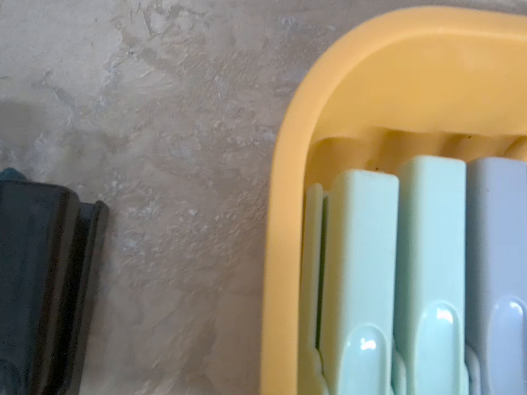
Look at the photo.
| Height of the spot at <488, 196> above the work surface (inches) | 1.4 |
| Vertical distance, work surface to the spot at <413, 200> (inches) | 1.3 |
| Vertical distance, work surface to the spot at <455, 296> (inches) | 1.4 |
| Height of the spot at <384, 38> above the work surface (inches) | 2.7 |
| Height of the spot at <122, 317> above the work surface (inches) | 0.0 |
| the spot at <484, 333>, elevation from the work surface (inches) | 1.3 |
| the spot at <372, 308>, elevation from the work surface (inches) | 1.3 |
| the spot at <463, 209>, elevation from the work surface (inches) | 1.3 |
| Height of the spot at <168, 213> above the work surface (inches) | 0.0 |
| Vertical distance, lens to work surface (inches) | 6.0 |
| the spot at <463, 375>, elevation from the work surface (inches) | 1.3 |
